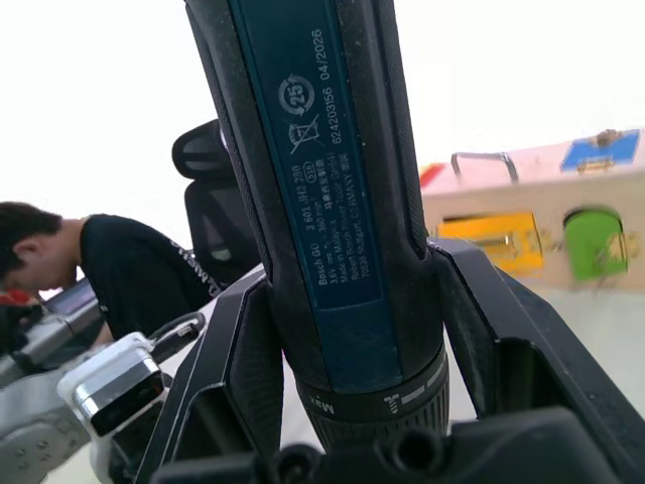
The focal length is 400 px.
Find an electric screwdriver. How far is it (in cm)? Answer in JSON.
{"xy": [305, 75], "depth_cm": 6.1}
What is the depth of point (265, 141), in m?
0.065
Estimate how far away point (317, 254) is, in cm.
7.1
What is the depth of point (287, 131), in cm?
6.4
